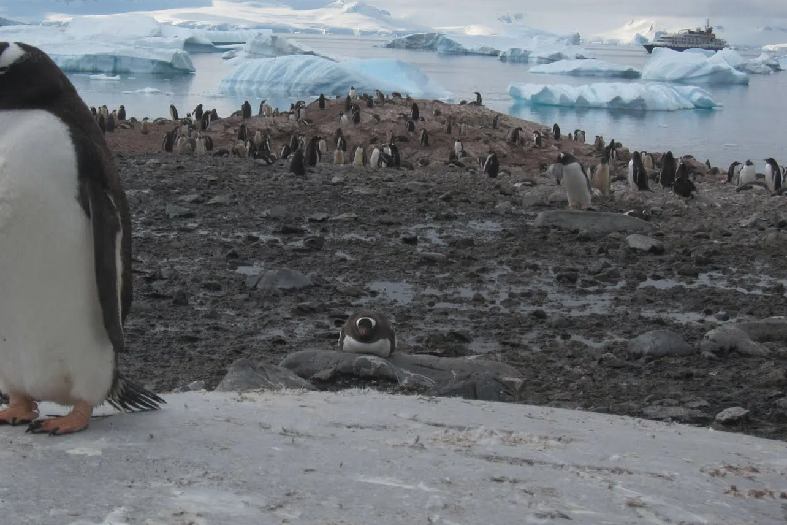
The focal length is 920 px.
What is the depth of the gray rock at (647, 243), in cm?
835.2
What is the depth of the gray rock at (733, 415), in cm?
441.4
